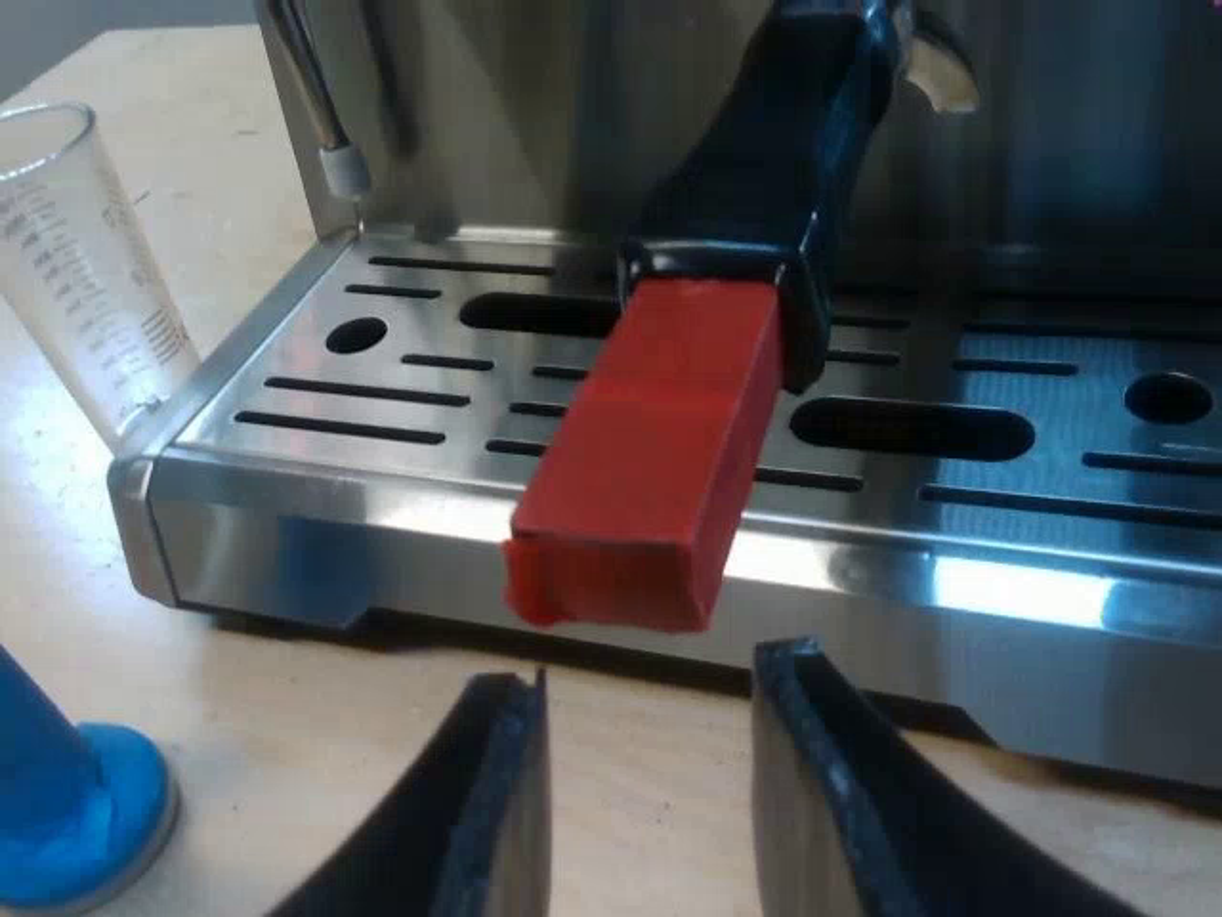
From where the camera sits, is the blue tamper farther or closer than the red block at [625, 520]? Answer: farther
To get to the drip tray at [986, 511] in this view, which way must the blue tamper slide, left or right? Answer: right
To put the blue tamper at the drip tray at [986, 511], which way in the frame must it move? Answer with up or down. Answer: up
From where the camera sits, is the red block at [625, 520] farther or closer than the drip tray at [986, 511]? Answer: closer
